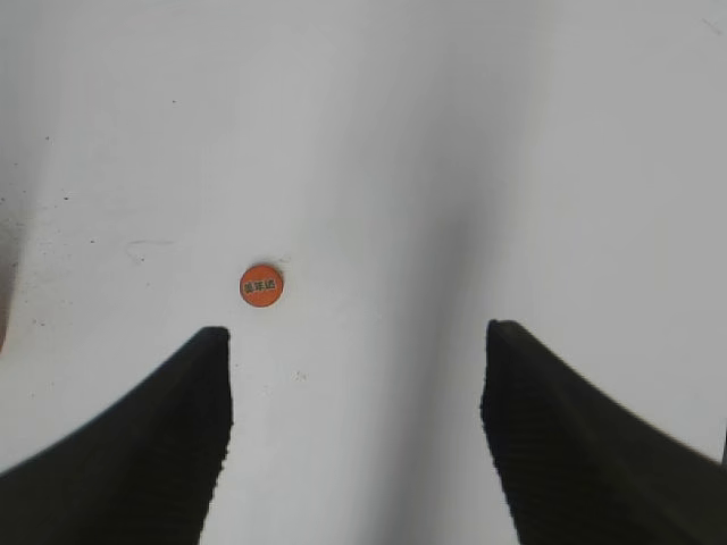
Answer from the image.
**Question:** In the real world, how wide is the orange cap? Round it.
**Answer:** 0.03 meters

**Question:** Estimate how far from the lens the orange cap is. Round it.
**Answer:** 0.39 meters

